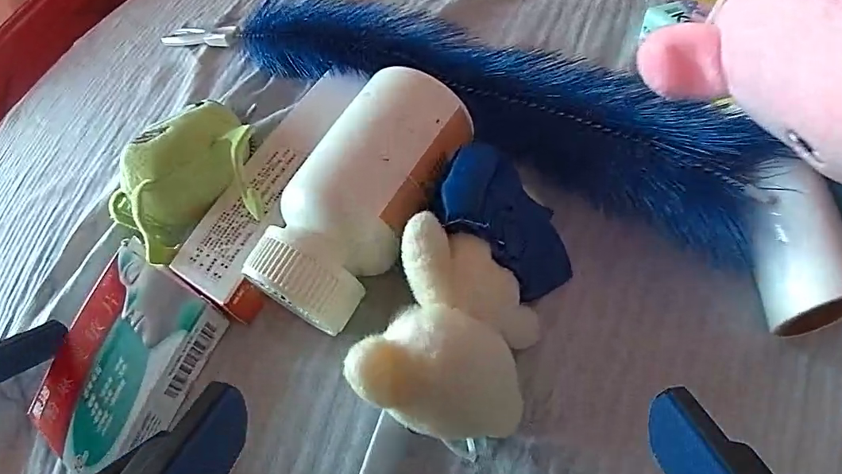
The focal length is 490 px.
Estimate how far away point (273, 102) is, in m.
0.263
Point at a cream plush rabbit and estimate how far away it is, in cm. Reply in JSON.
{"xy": [442, 368], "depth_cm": 13.9}
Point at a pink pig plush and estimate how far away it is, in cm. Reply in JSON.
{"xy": [808, 38], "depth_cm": 9.9}
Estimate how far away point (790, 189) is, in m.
0.153
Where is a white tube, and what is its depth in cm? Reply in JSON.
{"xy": [808, 274], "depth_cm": 14.1}
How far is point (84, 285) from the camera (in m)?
0.208
